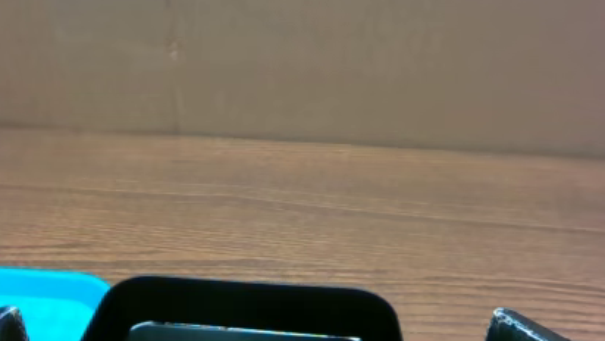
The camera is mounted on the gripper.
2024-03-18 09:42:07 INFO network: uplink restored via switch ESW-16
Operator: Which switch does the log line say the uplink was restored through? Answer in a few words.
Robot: Switch ESW-16
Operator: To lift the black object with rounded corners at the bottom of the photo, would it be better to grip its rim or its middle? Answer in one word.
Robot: Rim
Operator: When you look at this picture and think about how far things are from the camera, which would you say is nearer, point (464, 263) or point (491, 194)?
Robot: point (464, 263)
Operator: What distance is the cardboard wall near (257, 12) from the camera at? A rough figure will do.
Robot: roughly 57 centimetres
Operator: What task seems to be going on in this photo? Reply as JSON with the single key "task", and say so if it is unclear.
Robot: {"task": "unclear, but the gripper is near open containers on a table"}
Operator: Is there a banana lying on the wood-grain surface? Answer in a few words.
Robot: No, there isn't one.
